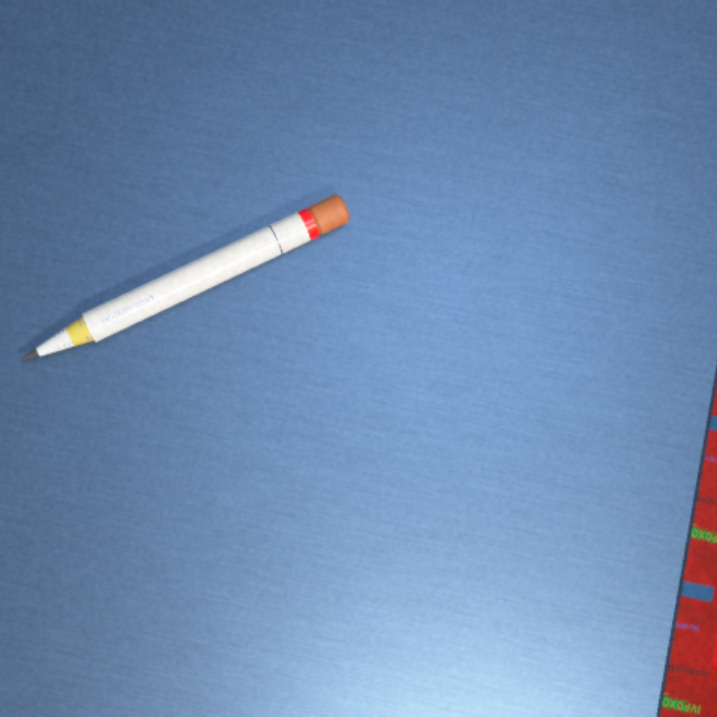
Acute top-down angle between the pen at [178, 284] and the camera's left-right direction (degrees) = 26
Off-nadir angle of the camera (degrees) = 7
